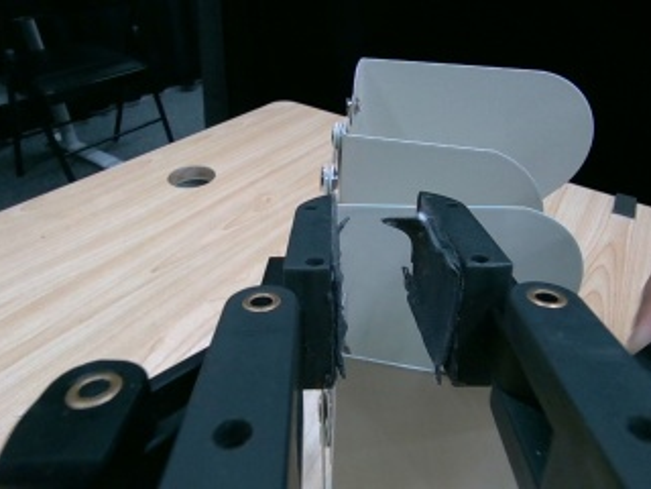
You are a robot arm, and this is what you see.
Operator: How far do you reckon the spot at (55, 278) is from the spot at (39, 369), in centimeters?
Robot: About 9.1 centimeters.
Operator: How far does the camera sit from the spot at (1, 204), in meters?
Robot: About 1.596 meters.
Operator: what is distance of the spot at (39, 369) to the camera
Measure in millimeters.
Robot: About 282 millimeters.
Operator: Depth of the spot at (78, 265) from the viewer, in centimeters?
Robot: About 36.3 centimeters.
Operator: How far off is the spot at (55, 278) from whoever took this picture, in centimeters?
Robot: About 35.1 centimeters.
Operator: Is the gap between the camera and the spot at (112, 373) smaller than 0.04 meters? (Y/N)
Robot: N.
